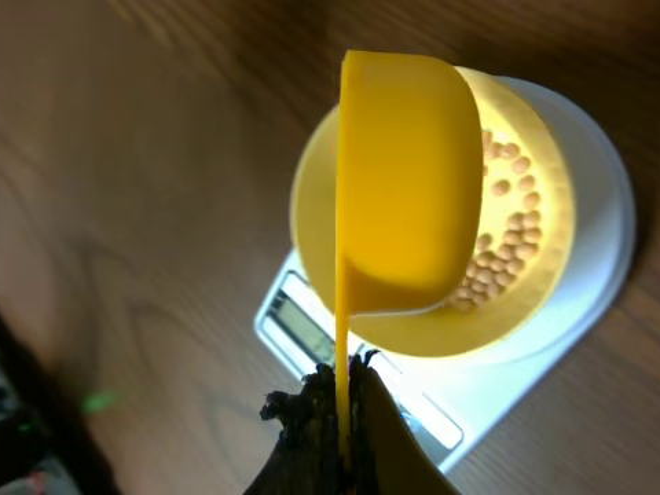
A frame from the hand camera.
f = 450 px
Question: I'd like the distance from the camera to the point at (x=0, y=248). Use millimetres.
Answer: I'd estimate 526 mm.

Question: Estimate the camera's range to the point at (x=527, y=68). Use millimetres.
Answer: The camera is 232 mm from the point at (x=527, y=68).

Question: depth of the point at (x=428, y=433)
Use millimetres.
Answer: Somewhere near 247 mm.

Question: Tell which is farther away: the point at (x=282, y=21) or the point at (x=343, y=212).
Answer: The point at (x=282, y=21), it's more distant.

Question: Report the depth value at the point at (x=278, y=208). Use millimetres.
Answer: Maybe 317 mm.

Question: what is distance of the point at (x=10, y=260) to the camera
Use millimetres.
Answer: 516 mm or so.

